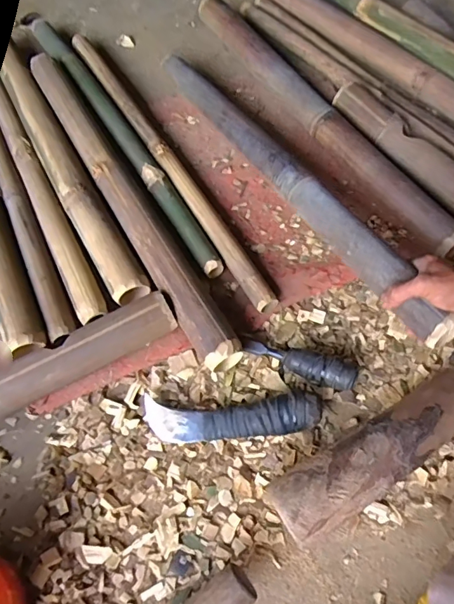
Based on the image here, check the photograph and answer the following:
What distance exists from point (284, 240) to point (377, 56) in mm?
388

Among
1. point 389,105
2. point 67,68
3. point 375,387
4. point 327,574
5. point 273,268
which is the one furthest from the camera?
point 67,68

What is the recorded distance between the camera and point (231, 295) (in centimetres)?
63.0

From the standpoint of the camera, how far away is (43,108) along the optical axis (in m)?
0.74

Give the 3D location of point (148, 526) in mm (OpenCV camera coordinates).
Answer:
(-88, 253, 519)

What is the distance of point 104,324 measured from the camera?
563 mm

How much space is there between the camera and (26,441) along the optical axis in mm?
568

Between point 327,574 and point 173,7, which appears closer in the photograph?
point 327,574

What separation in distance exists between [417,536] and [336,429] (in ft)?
0.46

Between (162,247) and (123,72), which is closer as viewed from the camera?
(162,247)

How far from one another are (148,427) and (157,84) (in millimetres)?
608

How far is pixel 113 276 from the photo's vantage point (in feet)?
1.96

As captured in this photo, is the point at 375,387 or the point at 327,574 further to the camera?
the point at 375,387

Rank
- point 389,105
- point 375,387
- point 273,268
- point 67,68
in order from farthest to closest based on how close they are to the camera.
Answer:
point 67,68, point 389,105, point 273,268, point 375,387

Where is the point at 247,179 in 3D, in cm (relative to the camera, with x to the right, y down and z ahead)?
(3.3, -19.0, 71.5)

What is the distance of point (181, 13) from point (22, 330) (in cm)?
71.4

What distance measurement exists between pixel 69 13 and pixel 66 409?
2.633ft

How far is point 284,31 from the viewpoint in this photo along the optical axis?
841mm

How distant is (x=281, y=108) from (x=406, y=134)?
20.5 centimetres

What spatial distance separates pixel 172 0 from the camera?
93.7 centimetres

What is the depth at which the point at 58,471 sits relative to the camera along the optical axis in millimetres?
549

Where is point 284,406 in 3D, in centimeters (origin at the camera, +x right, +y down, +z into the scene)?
(6.6, 12.0, 52.5)

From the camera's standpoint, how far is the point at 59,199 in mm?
671
